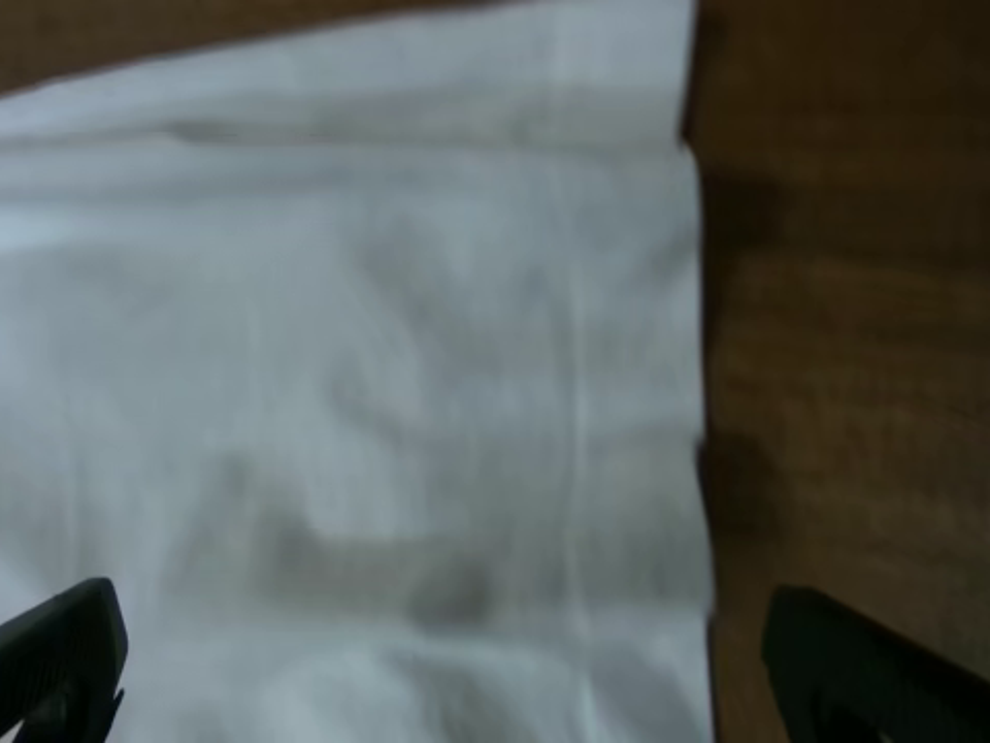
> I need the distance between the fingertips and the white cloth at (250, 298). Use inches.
3.9 inches.
